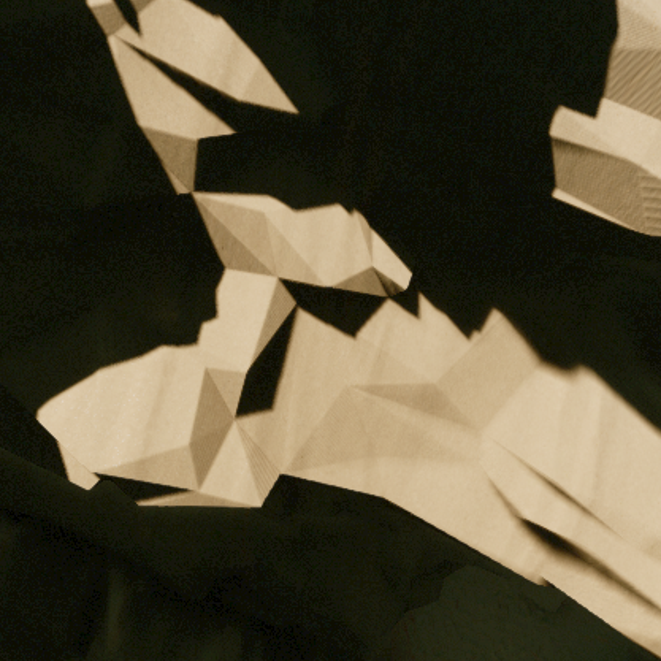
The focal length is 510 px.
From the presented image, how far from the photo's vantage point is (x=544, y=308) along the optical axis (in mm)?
5406

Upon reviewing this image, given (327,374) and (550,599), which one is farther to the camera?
(550,599)

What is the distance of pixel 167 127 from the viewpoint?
4.22 meters

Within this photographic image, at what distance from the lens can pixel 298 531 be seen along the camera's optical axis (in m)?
9.76

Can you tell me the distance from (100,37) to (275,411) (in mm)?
3559

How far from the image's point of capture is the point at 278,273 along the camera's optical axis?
483cm

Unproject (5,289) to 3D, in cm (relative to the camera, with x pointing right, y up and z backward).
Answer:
(-285, 37, -453)

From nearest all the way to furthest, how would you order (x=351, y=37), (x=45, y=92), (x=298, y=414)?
(x=45, y=92)
(x=351, y=37)
(x=298, y=414)

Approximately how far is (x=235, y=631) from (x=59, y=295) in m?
8.71

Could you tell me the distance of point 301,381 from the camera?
5.13 m

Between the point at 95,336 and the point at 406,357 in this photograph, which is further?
the point at 406,357

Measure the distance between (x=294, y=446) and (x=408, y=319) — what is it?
5.69 ft

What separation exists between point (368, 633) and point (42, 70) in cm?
1018

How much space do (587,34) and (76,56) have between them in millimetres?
4041

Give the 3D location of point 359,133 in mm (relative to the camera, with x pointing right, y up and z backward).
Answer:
(275, 1874, -4754)

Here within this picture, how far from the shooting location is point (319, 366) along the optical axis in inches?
203

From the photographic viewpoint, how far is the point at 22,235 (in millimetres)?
4454

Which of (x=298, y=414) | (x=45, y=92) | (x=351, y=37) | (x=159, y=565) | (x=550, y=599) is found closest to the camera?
(x=45, y=92)

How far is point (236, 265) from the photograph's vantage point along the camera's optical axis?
4.85 m

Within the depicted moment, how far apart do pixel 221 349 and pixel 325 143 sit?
2192 millimetres

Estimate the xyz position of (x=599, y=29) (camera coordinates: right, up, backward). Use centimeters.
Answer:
(207, 232, -377)

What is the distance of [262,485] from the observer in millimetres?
4979
